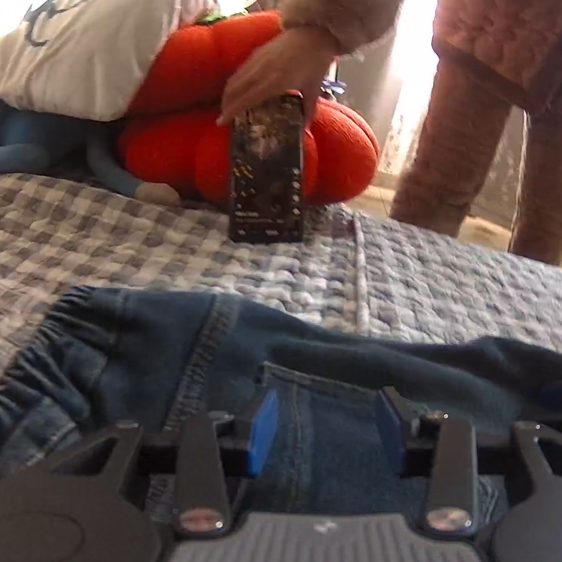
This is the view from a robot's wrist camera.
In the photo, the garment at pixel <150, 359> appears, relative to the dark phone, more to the left.
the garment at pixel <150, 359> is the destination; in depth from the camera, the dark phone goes closer
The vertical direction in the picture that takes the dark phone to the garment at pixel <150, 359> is down.
